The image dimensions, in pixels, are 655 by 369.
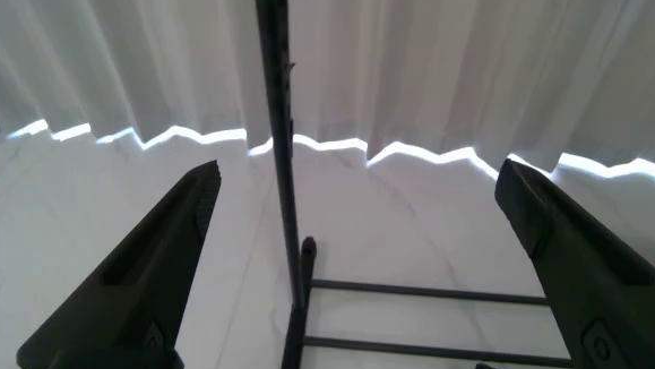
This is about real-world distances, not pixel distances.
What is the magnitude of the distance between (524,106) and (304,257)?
808 millimetres

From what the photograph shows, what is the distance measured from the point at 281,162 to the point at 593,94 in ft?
3.560

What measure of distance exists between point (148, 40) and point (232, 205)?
0.571m

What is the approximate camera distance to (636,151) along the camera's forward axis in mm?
1221

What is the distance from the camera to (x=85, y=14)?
41.58 inches

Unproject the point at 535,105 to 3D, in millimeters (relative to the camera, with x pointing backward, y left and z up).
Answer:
(-1135, -653, 247)

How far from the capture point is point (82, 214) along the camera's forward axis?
1.061 meters

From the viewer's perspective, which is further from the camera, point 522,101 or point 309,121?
point 309,121

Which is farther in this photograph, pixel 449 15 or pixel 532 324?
pixel 449 15

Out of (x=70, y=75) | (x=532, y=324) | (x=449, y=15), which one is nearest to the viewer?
(x=532, y=324)

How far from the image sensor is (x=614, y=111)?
113.3 cm

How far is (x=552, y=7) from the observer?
3.109ft

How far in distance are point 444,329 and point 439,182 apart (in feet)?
1.664

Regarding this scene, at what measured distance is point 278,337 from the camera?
81.4 centimetres

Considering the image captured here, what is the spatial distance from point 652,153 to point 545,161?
1.220 ft

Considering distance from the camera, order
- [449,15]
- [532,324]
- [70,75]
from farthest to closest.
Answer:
[70,75] > [449,15] > [532,324]

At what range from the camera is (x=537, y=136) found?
119.9cm

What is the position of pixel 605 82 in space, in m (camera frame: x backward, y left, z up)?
(-1.079, -0.835, 0.307)

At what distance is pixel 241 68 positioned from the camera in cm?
111.6

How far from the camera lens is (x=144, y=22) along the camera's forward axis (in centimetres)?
107.9

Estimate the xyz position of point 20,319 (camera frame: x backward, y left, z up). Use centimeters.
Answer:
(-83.2, 69.5, -30.7)

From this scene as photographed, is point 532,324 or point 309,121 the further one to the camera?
point 309,121

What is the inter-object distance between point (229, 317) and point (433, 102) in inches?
33.91
